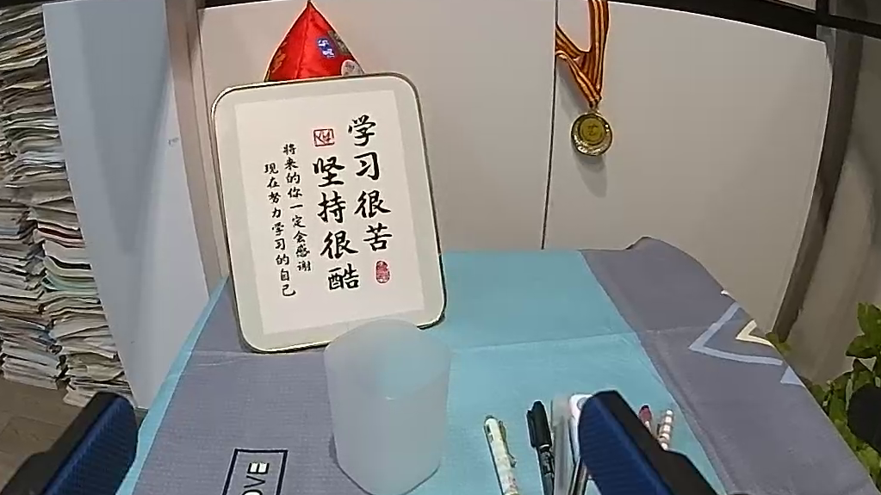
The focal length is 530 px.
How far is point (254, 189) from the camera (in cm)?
45.4
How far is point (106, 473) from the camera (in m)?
0.086
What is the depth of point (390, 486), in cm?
31.1
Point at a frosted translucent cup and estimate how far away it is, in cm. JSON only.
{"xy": [387, 368], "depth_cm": 32.8}
